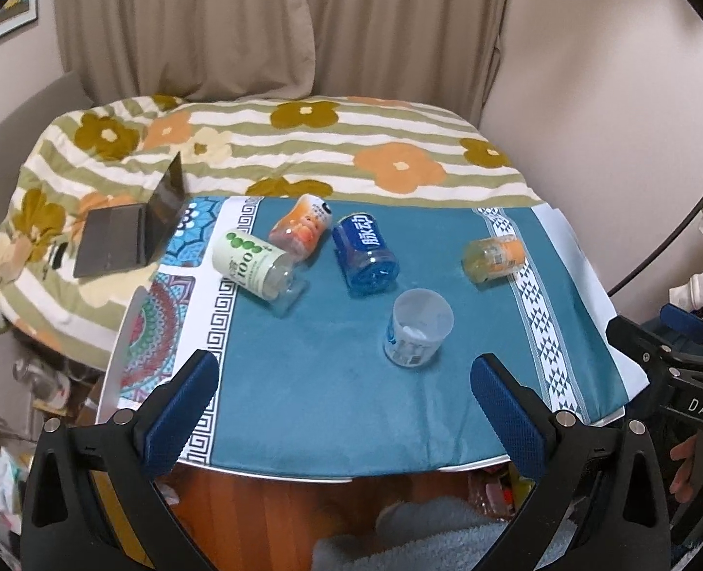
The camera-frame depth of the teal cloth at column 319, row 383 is 309 mm.
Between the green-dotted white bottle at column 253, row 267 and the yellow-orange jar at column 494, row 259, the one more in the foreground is the green-dotted white bottle.
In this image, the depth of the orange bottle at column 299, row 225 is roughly 360 mm.
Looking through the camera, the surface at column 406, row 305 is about 305 mm away.
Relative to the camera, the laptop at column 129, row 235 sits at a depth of 629 mm.
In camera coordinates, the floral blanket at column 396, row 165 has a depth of 869 mm.
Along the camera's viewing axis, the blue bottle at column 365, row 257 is 338 mm out.
